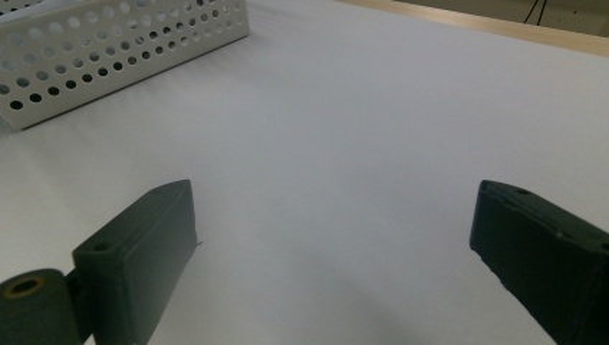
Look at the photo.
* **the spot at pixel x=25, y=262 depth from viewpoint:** 18.3 cm
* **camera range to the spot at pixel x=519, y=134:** 22.0 cm
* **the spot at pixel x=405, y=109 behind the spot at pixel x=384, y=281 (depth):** 9.7 cm
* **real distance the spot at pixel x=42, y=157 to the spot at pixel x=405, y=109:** 30.0 cm
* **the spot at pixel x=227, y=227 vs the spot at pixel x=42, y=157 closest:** the spot at pixel x=227, y=227
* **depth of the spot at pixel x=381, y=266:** 16.1 cm
